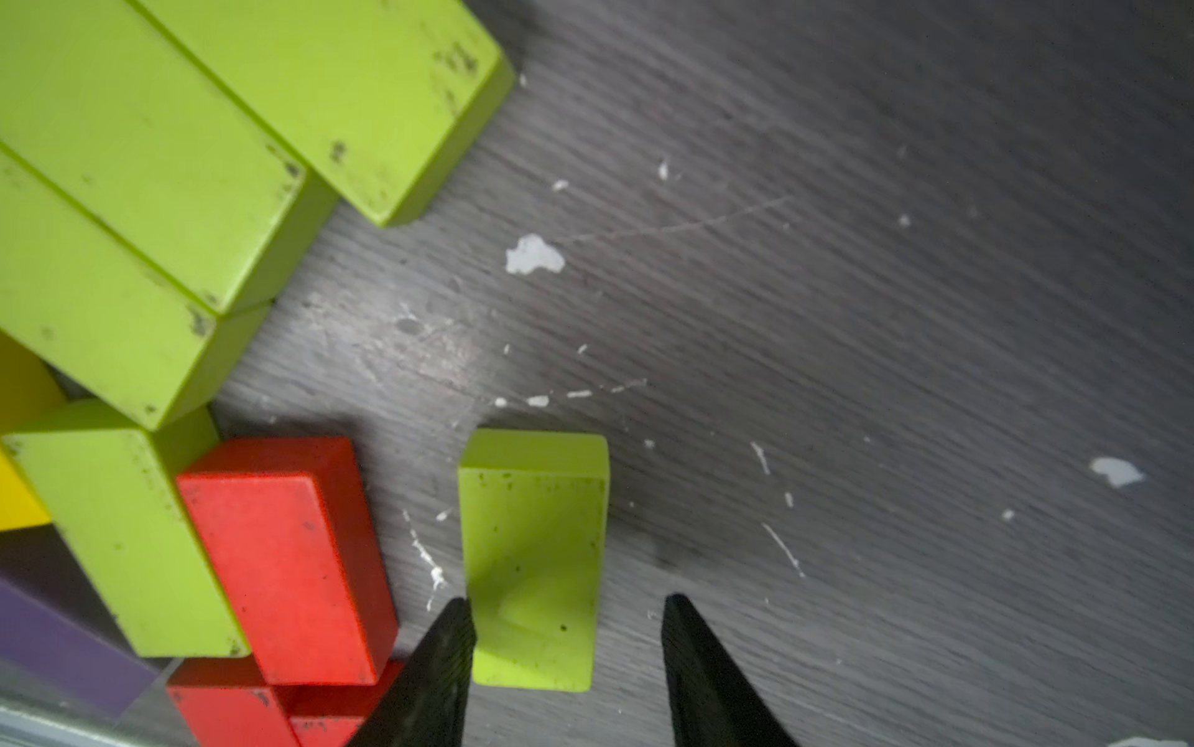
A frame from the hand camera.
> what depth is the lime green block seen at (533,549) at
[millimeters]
Somewhere near 86 millimeters.
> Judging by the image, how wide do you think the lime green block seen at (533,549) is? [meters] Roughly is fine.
The lime green block seen at (533,549): about 0.03 meters.
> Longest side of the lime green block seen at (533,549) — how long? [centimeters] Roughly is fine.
Roughly 6 centimeters.
